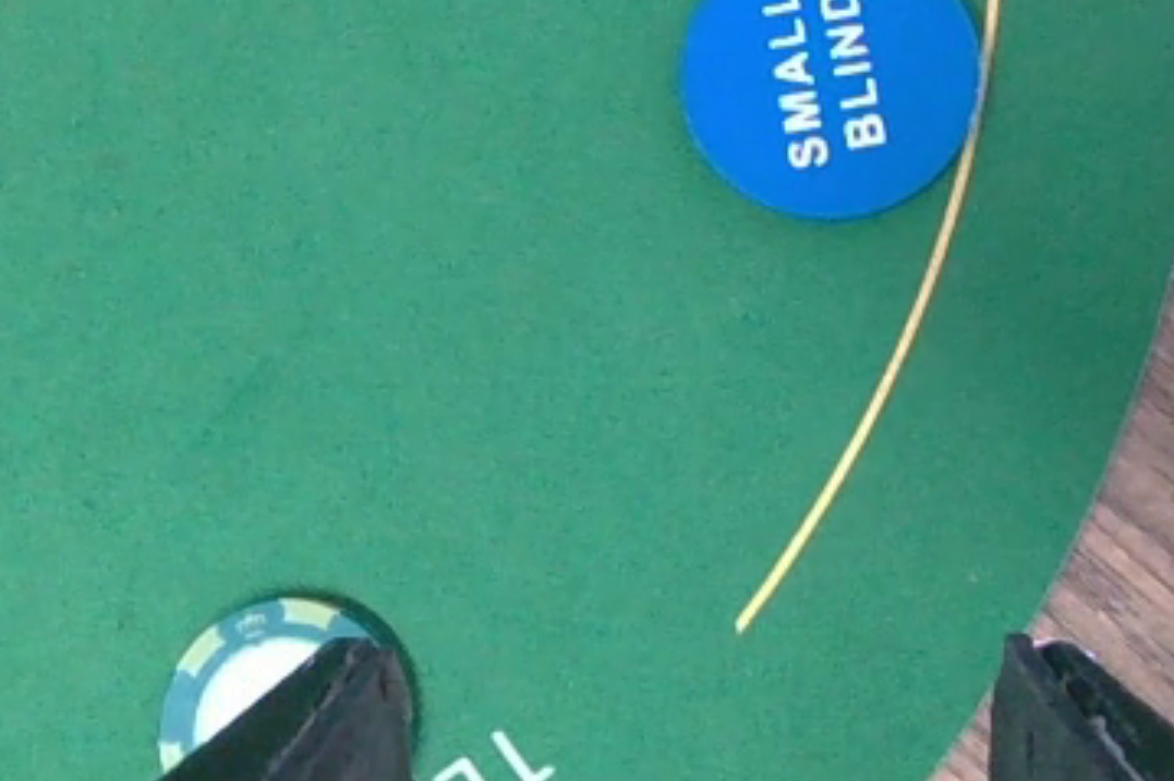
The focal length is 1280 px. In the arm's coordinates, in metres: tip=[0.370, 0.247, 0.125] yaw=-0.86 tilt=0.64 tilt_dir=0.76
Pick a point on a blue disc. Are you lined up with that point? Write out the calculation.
Blue disc: at (832, 73)
Going straight down, the gripper lands at: (727, 614)
Error right in the picture: about 0.018 m
Error up in the picture: about 0.086 m
Picture right, in the arm's axes = (cos(yaw), sin(yaw)) = (cos(-0.86), sin(-0.86)) = (0.652, -0.758)
Picture up, in the arm's axes = (-sin(yaw), cos(yaw)) = (0.758, 0.652)
Move = error right * picture right + error up * picture up = 0.018 * (0.652, -0.758) + 0.086 * (0.758, 0.652) = (0.077, 0.042) m
Goal = tip + move = (0.370, 0.247) + (0.077, 0.042) = (0.447, 0.289) m
Distance to move = sqrt(0.077^2 + 0.042^2) = 0.088 m
Lined up (within 0.02 m)? 0.088 >= 0.02, so no
